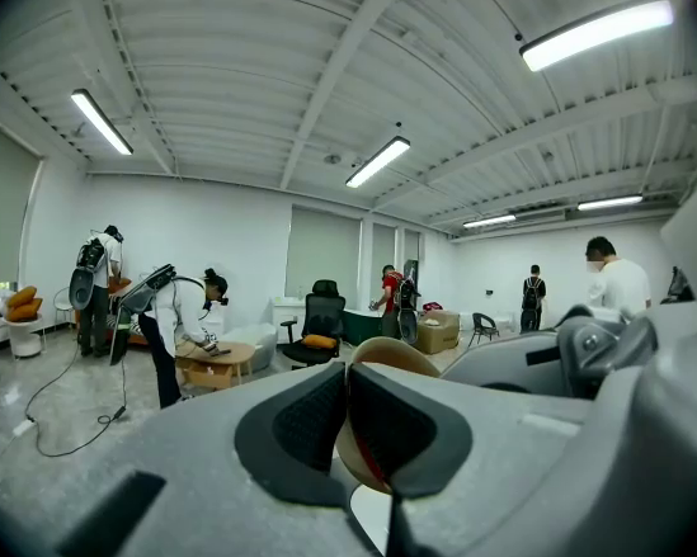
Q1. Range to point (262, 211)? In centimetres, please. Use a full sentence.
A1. Point (262, 211) appears at a camera distance of 299.3 centimetres.

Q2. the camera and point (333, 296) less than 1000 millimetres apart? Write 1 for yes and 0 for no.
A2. 0

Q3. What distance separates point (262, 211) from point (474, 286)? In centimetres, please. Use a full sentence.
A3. The real-world distance between point (262, 211) and point (474, 286) is approximately 531.7 centimetres.

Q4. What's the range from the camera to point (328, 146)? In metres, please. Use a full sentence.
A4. Point (328, 146) appears at a camera distance of 1.895 metres.

